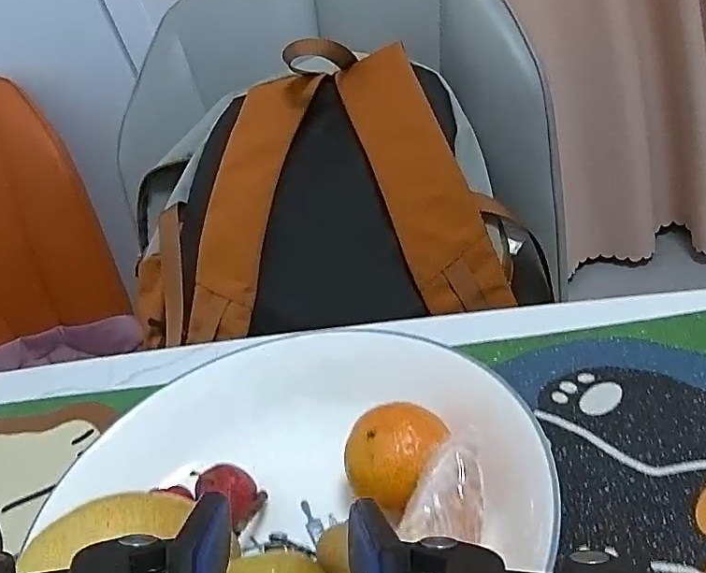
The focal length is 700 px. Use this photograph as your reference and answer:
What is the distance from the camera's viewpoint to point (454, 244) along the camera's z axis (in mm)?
557

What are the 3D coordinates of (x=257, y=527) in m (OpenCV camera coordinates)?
(-0.038, 0.099, 0.273)

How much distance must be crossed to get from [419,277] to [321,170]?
0.134 meters

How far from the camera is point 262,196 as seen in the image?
0.615 metres

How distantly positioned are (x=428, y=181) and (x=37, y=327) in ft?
2.399

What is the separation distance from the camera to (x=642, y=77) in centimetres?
130.6

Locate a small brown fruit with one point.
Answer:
[334,550]

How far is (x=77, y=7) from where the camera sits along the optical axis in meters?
0.888

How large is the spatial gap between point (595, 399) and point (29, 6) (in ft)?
3.115

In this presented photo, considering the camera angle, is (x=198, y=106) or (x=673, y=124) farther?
(x=673, y=124)

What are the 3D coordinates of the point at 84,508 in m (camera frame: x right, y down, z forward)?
(-0.092, 0.077, 0.220)

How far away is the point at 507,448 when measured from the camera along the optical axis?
0.767 feet

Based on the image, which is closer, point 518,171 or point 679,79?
point 518,171

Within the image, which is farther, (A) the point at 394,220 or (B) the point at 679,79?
(B) the point at 679,79

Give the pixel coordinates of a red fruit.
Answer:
(228, 482)

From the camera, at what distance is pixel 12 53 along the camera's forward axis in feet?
3.045

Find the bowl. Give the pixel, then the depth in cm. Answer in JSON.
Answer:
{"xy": [293, 399], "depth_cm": 30.5}

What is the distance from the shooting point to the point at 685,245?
4.968ft

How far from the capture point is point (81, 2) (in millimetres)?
885

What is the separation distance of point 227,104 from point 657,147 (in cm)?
105.0
